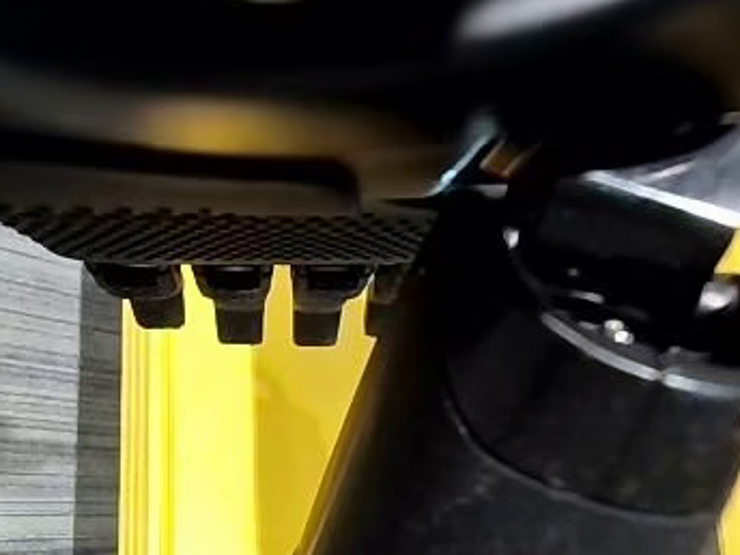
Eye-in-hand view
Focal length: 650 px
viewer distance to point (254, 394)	20.5 inches
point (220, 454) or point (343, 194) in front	point (343, 194)
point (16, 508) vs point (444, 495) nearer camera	point (444, 495)
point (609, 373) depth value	2.7 inches
